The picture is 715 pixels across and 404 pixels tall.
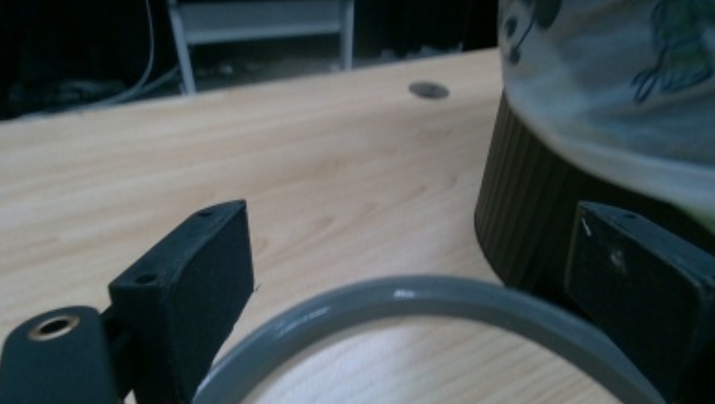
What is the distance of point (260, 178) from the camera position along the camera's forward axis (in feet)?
1.065

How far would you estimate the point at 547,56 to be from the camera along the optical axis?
0.558ft

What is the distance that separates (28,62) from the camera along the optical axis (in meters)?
1.657

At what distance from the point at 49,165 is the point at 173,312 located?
1.098 feet

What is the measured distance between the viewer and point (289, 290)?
0.241m

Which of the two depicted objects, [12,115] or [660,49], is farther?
[12,115]

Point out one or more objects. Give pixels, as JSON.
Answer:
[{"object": "ring", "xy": [413, 291]}]

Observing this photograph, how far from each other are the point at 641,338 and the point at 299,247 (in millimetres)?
216

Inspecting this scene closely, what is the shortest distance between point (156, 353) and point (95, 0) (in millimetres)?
2001

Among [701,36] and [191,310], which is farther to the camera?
[701,36]

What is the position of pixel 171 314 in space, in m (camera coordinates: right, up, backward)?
(-0.030, -0.018, -0.066)

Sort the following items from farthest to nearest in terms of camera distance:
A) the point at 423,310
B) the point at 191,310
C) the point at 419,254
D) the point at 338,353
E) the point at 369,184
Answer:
the point at 369,184 > the point at 419,254 > the point at 423,310 > the point at 338,353 > the point at 191,310

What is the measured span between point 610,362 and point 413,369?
0.334 feet

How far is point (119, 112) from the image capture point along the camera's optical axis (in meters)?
0.392

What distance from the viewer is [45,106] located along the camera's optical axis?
1609 mm

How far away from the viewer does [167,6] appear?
149.8 centimetres

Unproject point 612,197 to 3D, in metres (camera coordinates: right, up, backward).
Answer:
(0.109, 0.002, -0.167)

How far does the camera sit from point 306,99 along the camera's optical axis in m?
0.440
